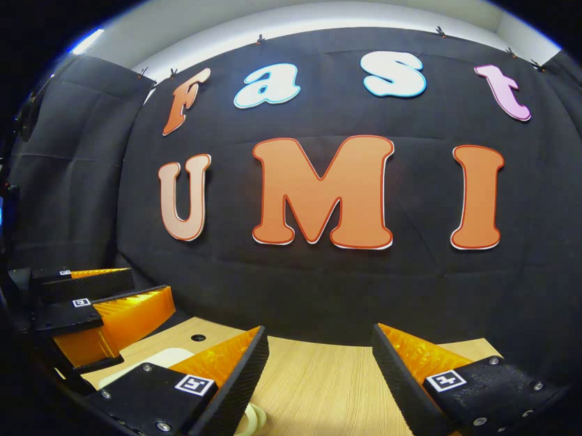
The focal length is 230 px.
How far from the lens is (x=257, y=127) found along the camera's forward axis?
61.5 centimetres

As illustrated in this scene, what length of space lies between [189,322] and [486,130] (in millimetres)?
1220

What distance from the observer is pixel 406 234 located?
1.572 feet

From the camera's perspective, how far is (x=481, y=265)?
0.413 meters

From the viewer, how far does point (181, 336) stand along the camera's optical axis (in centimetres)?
60.5

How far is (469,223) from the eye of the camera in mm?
423

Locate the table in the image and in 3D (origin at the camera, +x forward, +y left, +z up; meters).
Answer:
(327,391), at (0.368, -0.070, -0.457)

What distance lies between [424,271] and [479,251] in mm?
168

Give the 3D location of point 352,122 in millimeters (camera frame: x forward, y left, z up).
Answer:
(518, -151, 285)

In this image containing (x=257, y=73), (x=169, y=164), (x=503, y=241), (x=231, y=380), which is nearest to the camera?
(x=231, y=380)

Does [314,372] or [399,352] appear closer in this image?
[399,352]

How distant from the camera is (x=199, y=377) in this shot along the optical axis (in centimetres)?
7.4

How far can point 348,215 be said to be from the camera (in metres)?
0.518

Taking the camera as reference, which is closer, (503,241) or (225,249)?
(503,241)

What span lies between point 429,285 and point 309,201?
392 mm

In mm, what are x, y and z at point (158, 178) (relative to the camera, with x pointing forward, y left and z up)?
(740, 510, 176)

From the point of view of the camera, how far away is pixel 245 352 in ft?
0.344

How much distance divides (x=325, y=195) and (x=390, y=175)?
0.545 feet

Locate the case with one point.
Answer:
(158, 359)
